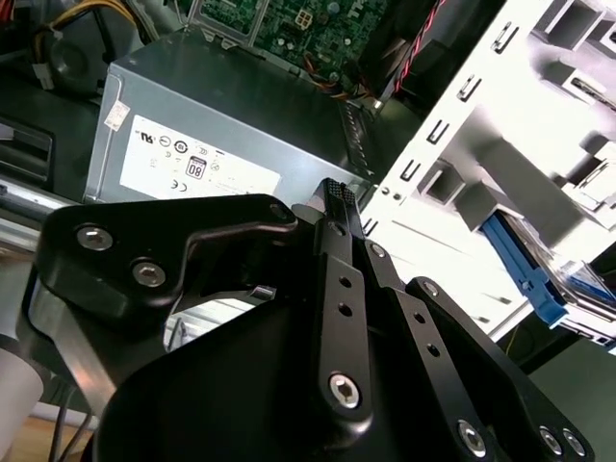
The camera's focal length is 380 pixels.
3D dist the spot at x=129, y=120 to the spot at x=335, y=254 (millimetres):
137
3D dist the spot at x=440, y=231 to the spot at x=569, y=370 (millimetres):
1799
3D dist the spot at x=183, y=267 to the spot at x=595, y=359 (millimetres):
2081
